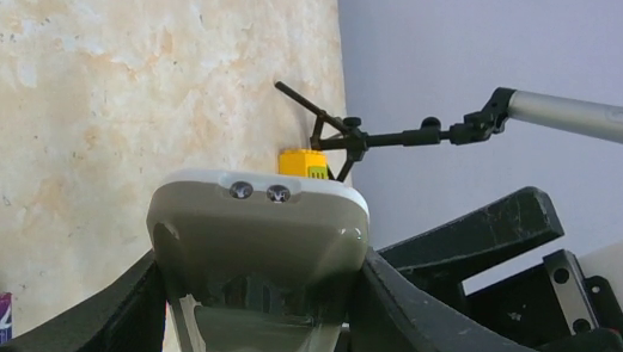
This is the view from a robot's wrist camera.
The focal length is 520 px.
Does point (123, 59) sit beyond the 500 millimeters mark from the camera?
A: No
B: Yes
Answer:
A
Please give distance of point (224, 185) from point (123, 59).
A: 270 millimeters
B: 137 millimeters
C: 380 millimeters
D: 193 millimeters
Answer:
A
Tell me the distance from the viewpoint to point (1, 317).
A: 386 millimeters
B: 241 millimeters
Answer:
B
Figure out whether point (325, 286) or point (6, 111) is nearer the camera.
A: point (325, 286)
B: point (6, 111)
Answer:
A
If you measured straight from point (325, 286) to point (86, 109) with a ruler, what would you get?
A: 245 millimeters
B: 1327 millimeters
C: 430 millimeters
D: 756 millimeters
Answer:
A
